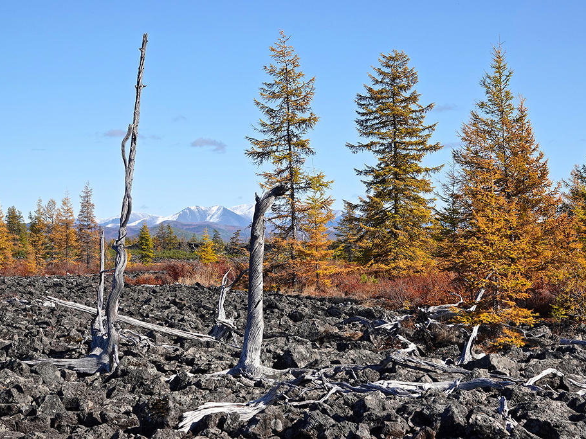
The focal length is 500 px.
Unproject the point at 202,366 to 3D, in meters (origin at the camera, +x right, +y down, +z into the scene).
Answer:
(-0.91, 1.48, 5.01)

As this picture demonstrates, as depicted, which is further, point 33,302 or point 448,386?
point 33,302

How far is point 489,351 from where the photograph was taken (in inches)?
267

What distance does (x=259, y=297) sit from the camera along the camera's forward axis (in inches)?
189

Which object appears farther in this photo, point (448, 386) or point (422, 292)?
point (422, 292)

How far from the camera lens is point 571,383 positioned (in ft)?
15.2

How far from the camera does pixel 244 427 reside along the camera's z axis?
11.6ft

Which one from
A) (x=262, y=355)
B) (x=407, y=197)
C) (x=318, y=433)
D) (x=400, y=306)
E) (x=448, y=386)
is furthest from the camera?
(x=407, y=197)

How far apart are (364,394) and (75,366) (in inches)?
110

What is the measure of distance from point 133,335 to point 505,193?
52.6ft

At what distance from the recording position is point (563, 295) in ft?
30.0

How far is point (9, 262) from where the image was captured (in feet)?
115

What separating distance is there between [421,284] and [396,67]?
456 inches

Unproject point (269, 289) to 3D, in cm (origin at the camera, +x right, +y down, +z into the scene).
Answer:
(-84, 255, 1808)

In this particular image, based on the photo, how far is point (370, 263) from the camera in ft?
71.5

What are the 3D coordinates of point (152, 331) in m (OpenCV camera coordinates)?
(-1.93, 1.53, 6.82)

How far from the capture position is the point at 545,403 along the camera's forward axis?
3.75 metres

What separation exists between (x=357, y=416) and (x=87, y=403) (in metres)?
2.10

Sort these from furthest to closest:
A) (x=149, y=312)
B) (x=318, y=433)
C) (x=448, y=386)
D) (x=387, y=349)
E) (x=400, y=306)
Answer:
(x=400, y=306), (x=149, y=312), (x=387, y=349), (x=448, y=386), (x=318, y=433)

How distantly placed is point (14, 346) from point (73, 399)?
212 centimetres

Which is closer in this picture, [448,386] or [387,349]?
[448,386]

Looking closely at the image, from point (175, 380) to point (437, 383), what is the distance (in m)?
2.32

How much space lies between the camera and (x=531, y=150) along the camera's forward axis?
19283mm
